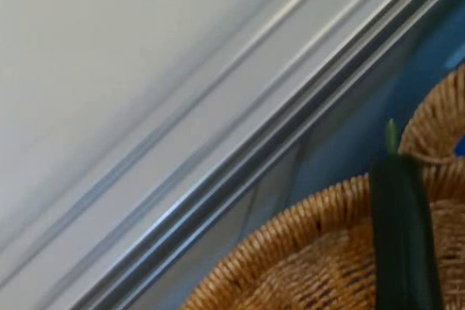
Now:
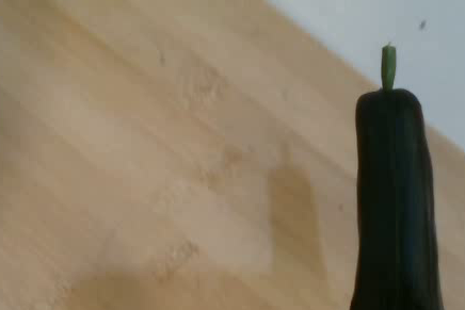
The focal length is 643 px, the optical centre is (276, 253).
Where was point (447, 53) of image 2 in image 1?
out of view
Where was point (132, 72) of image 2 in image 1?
out of view
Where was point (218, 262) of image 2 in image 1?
out of view
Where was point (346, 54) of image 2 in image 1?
out of view
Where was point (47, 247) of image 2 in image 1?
out of view
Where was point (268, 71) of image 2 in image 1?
out of view
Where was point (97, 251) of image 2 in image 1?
out of view
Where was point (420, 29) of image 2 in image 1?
out of view
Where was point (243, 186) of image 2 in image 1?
out of view
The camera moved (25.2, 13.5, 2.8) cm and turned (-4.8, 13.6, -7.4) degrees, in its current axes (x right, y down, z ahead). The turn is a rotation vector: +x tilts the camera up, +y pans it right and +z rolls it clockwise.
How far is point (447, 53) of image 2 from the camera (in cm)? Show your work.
Match in image 1: out of view, so can't triangulate
Depth ≈ 33.5 cm
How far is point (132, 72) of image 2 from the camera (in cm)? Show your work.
Match in image 1: out of view, so can't triangulate
Depth ≈ 30.4 cm
